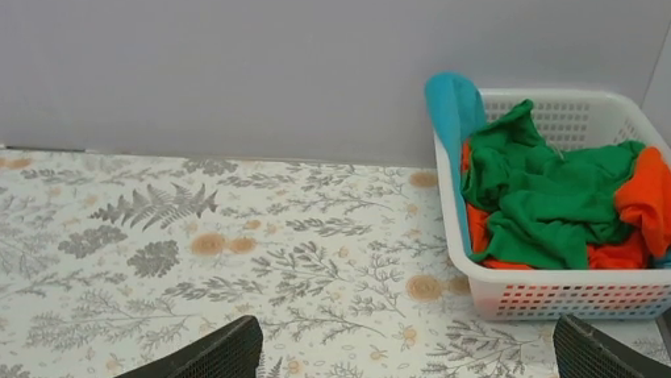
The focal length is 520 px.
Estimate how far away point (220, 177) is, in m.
0.707
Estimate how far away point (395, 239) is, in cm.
62.2
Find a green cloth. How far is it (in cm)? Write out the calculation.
Location: (546, 198)
Edges: (464, 175), (611, 197)
Apparent size = sqrt((611 - 464)**2 + (197 - 175)**2) = 149 px
Real size ~ 15.4 cm
Depth = focal length * real size / apparent size = 520 * 15.4 / 149 = 53.7 cm
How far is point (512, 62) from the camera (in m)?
0.663
